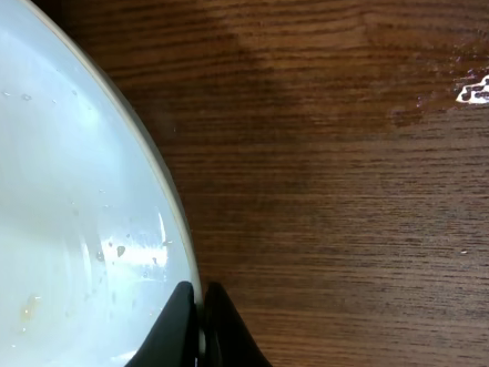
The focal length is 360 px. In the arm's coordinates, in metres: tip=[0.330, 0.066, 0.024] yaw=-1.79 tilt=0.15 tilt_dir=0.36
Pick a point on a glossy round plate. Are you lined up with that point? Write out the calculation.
Glossy round plate: at (21, 261)
Going straight down, the gripper lands at: (207, 236)
Offset right in the picture ≈ -0.060 m
Offset up in the picture ≈ -0.003 m
Picture right, in the arm's axes = (cos(yaw), sin(yaw)) = (cos(-1.79), sin(-1.79)) = (-0.217, -0.976)
Picture up, in the arm's axes = (-sin(yaw), cos(yaw)) = (0.976, -0.217)
Move = offset right · picture right + offset up · picture up = -0.060 · (-0.217, -0.976) + (-0.003) · (0.976, -0.217) = (0.010, 0.059) m
Target = tip + move = (0.330, 0.066) + (0.010, 0.059) = (0.340, 0.125) m
Length of the move = √(0.010² + 0.059²) = 0.060 m
Lined up (within 0.02 m)? 0.060 ≥ 0.02, so no
